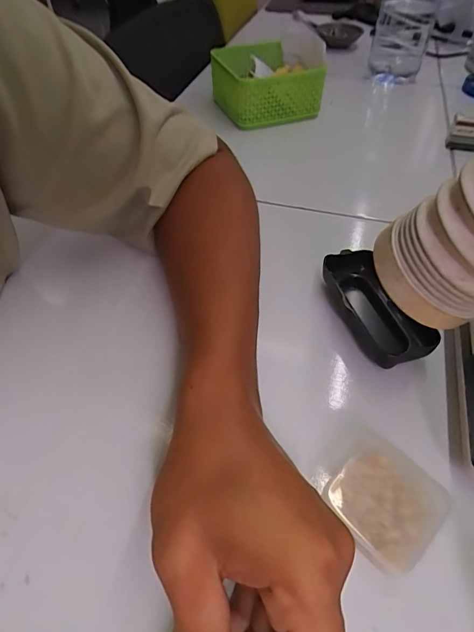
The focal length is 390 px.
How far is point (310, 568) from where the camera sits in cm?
14.4

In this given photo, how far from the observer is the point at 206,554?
164 mm

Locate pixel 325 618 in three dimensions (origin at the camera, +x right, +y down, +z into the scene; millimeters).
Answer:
(31, 108, 140)

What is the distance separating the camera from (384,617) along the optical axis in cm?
19.8

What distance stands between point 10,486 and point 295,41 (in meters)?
0.688

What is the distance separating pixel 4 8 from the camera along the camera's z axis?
0.199 metres

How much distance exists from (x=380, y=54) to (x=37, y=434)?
71.5 cm

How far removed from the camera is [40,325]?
0.342 meters

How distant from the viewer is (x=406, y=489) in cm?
22.7

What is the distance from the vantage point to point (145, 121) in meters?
0.278

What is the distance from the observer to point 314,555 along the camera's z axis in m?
0.146

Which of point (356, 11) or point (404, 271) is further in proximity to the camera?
point (356, 11)

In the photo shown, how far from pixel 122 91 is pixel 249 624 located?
0.321m

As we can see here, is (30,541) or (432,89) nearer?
(30,541)

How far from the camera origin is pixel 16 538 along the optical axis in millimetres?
221

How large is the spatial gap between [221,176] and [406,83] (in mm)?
545

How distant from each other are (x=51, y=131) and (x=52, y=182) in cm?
3.2

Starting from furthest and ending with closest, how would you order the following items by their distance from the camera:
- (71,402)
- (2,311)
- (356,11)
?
(356,11)
(2,311)
(71,402)

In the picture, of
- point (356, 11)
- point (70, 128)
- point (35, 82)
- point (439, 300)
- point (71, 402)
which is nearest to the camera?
point (439, 300)

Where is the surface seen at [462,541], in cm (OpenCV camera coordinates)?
(12.7, 12.7, 22.1)

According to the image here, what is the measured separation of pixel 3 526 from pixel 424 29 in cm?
81.8

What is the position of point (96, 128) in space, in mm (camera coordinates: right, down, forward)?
(-91, -121, 254)
